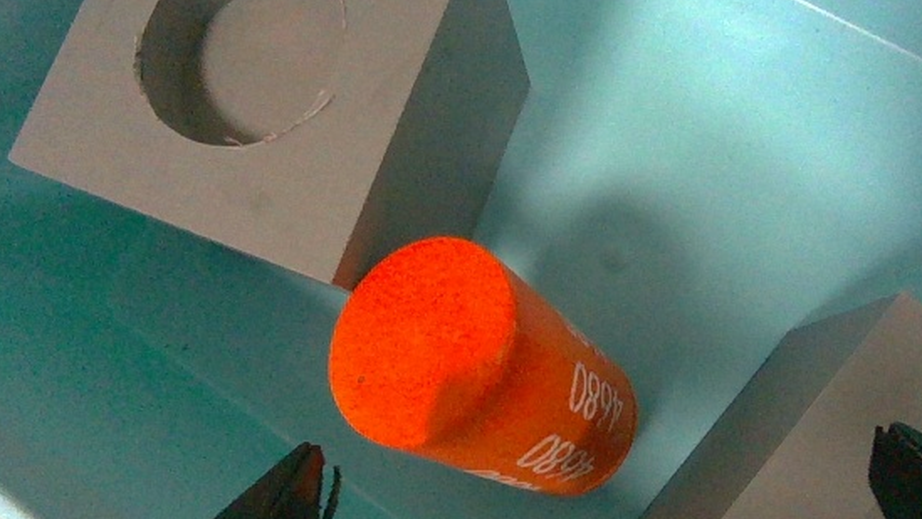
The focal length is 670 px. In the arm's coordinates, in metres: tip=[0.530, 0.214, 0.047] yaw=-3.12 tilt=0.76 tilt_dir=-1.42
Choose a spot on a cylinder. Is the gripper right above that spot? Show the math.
Cylinder: pixel (476, 375)
Spot straight below the gripper: (577, 450)
Offset right in the image ≈ -0.016 m
Offset up in the image ≈ 0.011 m
Image right, in the arm's axes = (cos(yaw), sin(yaw)) = (cos(-3.12), sin(-3.12)) = (-1.000, -0.022)
Image up, in the arm's axes = (-sin(yaw), cos(yaw)) = (0.022, -1.000)
Move = offset right × image right + offset up × image up = -0.016 × (-1.000, -0.022) + 0.011 × (0.022, -1.000) = (0.016, -0.011) m
New position = tip + move = (0.530, 0.214) + (0.016, -0.011) = (0.546, 0.203) m
Length of the move = √(0.016² + (-0.011)²) = 0.019 m
Lined up (within 0.02 m)? 0.019 < 0.02, so yes
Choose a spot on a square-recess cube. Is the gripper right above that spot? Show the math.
Square-recess cube: pixel (820, 494)
Spot straight below the gripper: (577, 450)
Offset right in the image ≈ 0.047 m
Offset up in the image ≈ -0.008 m
Image right, in the arm's axes = (cos(yaw), sin(yaw)) = (cos(-3.12), sin(-3.12)) = (-1.000, -0.022)
Image up, in the arm's axes = (-sin(yaw), cos(yaw)) = (0.022, -1.000)
Move = offset right × image right + offset up × image up = 0.047 × (-1.000, -0.022) + (-0.008) × (0.022, -1.000) = (-0.047, 0.007) m
New position = tip + move = (0.530, 0.214) + (-0.047, 0.007) = (0.483, 0.221) m
Length of the move = √((-0.047)² + 0.007²) = 0.048 m
Lined up (within 0.02 m)? 0.048 ≥ 0.02, so no
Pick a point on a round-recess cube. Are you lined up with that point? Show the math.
Round-recess cube: pixel (284, 74)
Spot straight below the gripper: (577, 450)
Offset right in the image ≈ -0.071 m
Offset up in the image ≈ 0.089 m
Image right, in the arm's axes = (cos(yaw), sin(yaw)) = (cos(-3.12), sin(-3.12)) = (-1.000, -0.022)
Image up, in the arm's axes = (-sin(yaw), cos(yaw)) = (0.022, -1.000)
Move = offset right × image right + offset up × image up = -0.071 × (-1.000, -0.022) + 0.089 × (0.022, -1.000) = (0.073, -0.087) m
New position = tip + move = (0.530, 0.214) + (0.073, -0.087) = (0.603, 0.127) m
Length of the move = √(0.073² + (-0.087)²) = 0.114 m
Lined up (within 0.02 m)? 0.114 ≥ 0.02, so no
